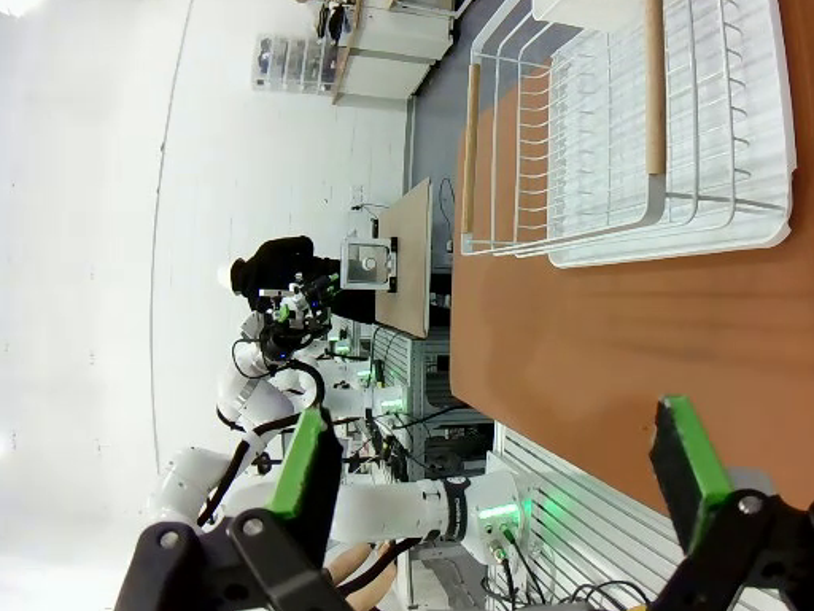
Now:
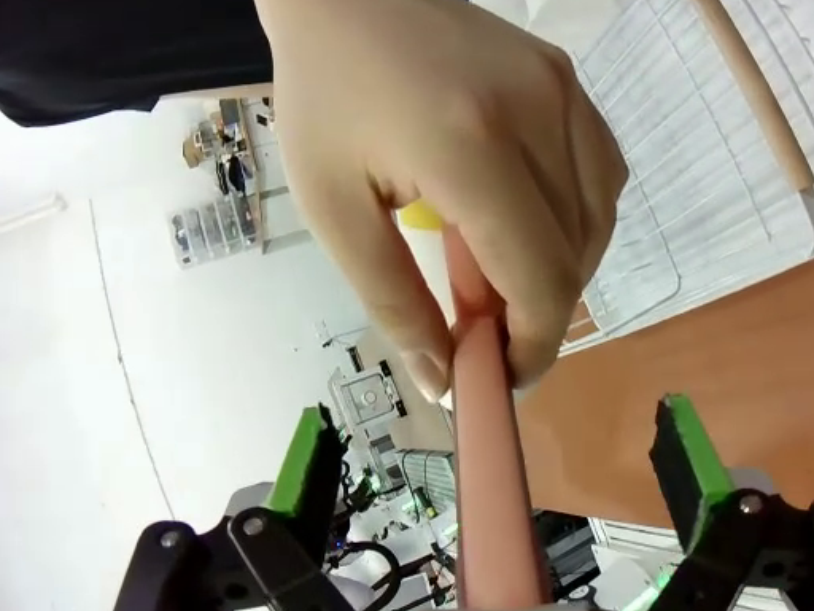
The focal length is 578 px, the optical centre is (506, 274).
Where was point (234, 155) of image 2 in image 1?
[341, 5]
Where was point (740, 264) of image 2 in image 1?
[654, 240]
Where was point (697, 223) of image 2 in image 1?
[639, 197]
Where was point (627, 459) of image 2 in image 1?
[533, 373]
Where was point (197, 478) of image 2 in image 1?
[190, 281]
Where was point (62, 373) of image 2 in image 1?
[105, 142]
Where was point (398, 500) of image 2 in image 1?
[357, 365]
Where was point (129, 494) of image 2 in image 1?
[122, 272]
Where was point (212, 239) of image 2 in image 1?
[291, 72]
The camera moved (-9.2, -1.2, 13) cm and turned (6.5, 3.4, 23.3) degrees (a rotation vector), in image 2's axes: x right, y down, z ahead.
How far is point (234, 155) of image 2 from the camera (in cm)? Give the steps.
Match in image 1: (341, 5)
Lens distortion: too large to triangulate
Estimated depth ≈ 475.6 cm
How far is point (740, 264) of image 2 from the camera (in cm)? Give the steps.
Match in image 1: (654, 240)
Lens distortion: too large to triangulate
Estimated depth ≈ 46.3 cm
